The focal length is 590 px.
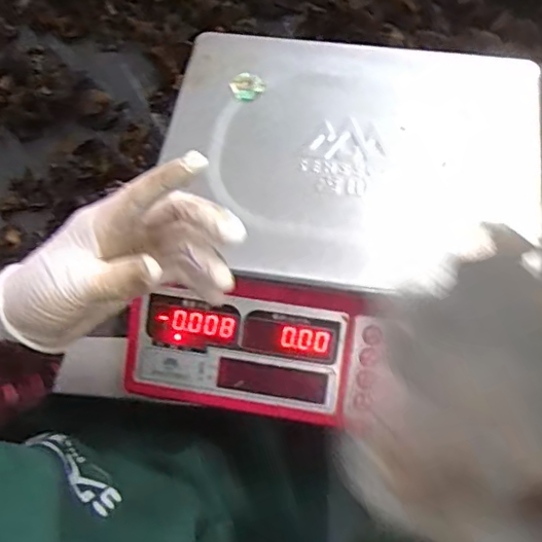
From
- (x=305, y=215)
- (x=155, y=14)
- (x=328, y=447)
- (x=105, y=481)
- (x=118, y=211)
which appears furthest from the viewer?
(x=155, y=14)

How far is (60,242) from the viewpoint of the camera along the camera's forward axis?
34.2 centimetres

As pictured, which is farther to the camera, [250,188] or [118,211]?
[250,188]

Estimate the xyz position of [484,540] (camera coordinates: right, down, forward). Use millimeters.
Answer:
(75, 94, 212)

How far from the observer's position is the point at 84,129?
61.3cm

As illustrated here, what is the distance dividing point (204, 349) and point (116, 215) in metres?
0.166

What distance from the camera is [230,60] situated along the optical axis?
49.4 cm

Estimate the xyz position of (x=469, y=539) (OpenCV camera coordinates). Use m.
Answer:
(0.071, 0.095, 0.215)

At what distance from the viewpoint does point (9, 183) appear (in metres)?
0.601

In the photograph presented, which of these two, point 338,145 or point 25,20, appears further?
point 25,20

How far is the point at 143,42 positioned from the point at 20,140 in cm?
16.9

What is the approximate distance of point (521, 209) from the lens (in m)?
0.405

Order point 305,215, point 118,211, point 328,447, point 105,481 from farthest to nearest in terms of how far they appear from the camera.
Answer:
point 328,447 → point 305,215 → point 105,481 → point 118,211

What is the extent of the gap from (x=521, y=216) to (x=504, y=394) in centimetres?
23.2

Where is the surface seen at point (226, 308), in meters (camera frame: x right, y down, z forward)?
(-0.033, 0.027, 0.458)

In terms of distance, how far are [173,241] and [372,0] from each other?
392 mm

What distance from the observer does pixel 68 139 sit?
1.985ft

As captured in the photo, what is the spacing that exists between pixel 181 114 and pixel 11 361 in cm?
22.9

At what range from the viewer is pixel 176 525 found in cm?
36.4

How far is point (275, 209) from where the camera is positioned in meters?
0.446

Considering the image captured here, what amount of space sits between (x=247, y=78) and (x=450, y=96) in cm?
16.9

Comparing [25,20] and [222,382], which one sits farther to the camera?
[25,20]

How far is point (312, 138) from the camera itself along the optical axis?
1.519 ft
